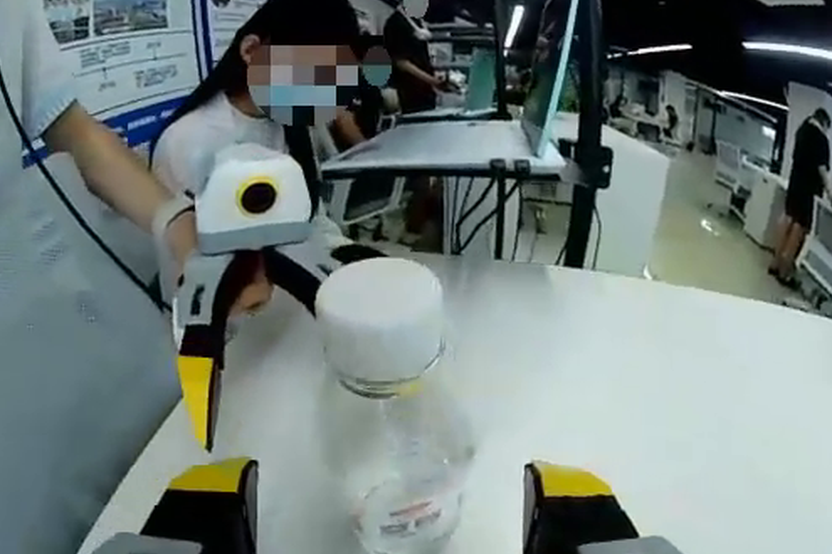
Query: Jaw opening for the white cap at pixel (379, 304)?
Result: Probably around 3.0 cm.
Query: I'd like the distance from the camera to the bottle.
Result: Roughly 9.8 cm from the viewpoint.
